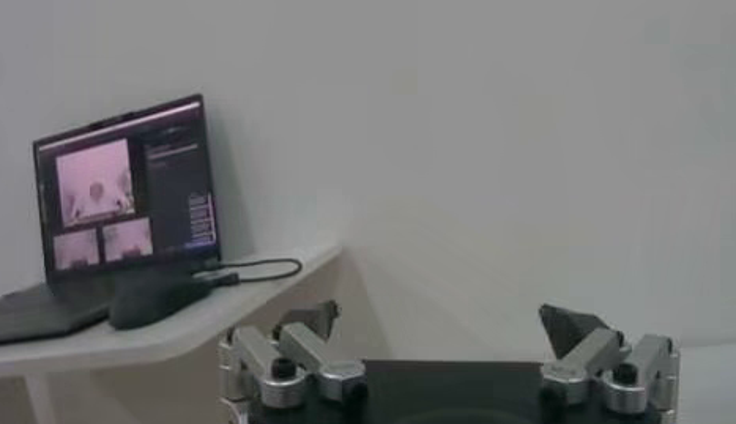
The point at (x=576, y=185) sits 0.642m from the camera.
The point at (x=60, y=223) sits 0.933m from the camera.
The point at (x=719, y=22) sits 0.554m from the camera.
The point at (x=167, y=89) sits 0.858m from the camera.
The point at (x=576, y=117) sits 0.630m from the camera.
